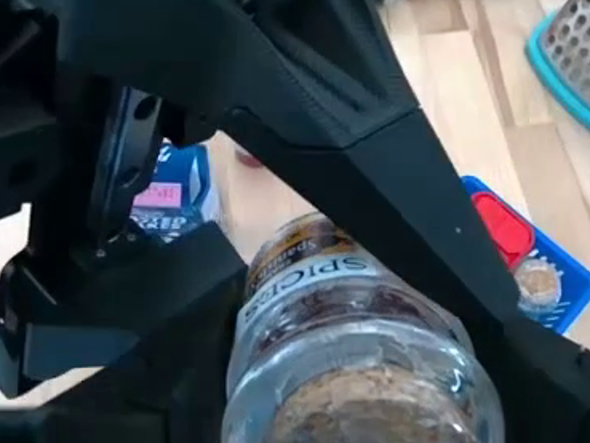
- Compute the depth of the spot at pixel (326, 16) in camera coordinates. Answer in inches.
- ~3.6 in
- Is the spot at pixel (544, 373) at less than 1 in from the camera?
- no
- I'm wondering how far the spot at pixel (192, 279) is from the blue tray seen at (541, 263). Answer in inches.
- ~10.9 in
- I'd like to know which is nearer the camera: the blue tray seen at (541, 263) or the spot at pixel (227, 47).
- the spot at pixel (227, 47)
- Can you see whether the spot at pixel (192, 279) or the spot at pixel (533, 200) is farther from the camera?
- the spot at pixel (533, 200)
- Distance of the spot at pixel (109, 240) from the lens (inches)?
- ~5.3 in
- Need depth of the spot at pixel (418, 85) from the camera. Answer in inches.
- ~18.1 in
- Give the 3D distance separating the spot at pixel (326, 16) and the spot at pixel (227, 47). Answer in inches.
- ~1.0 in
